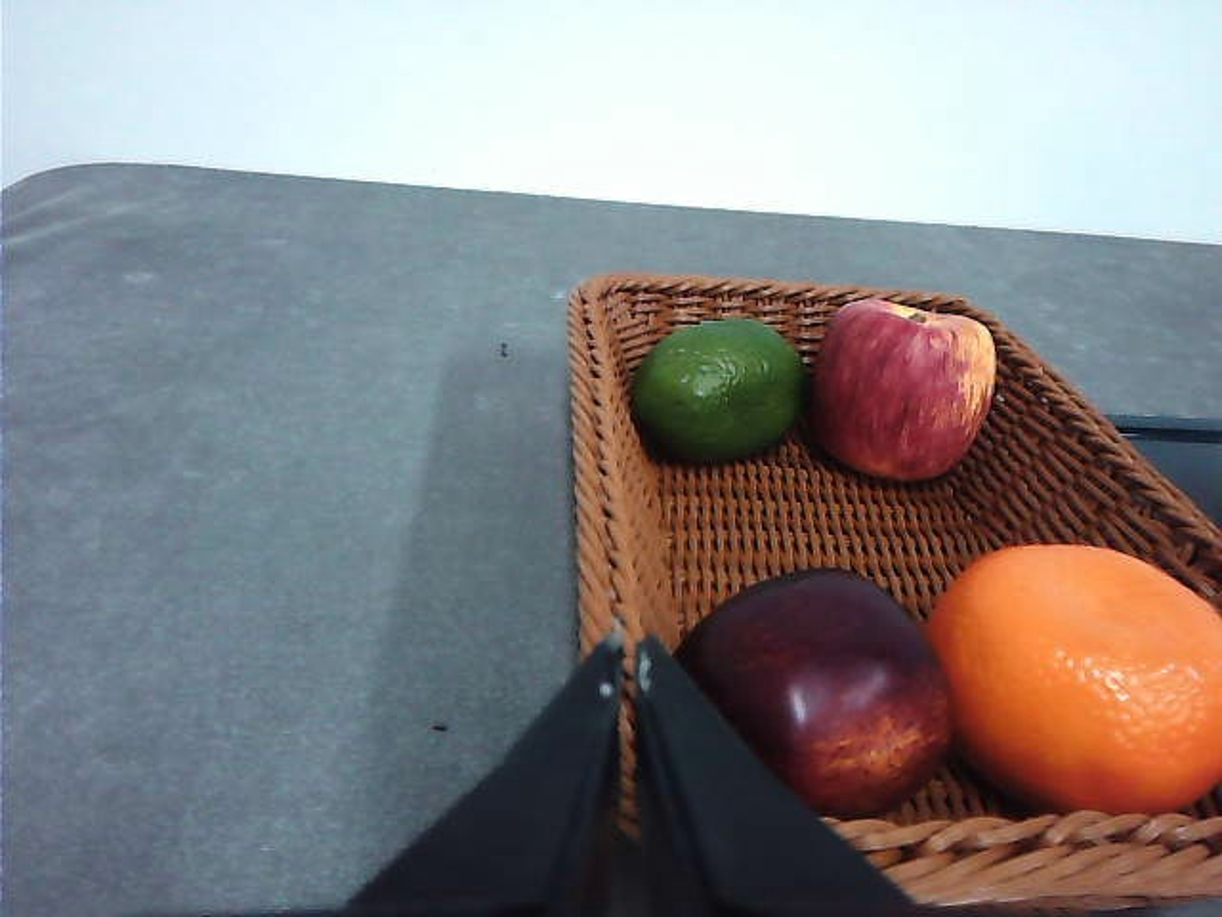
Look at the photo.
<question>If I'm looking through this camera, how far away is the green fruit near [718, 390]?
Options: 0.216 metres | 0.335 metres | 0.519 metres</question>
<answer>0.335 metres</answer>
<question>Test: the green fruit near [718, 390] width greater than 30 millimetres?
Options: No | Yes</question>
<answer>Yes</answer>
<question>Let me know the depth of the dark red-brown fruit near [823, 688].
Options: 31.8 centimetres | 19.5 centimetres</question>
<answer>19.5 centimetres</answer>
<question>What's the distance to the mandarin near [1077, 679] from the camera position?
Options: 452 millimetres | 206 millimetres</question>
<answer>206 millimetres</answer>
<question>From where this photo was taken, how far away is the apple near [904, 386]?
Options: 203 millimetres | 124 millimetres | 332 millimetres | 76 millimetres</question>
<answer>332 millimetres</answer>
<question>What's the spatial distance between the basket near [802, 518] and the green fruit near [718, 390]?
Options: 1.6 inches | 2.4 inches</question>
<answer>2.4 inches</answer>
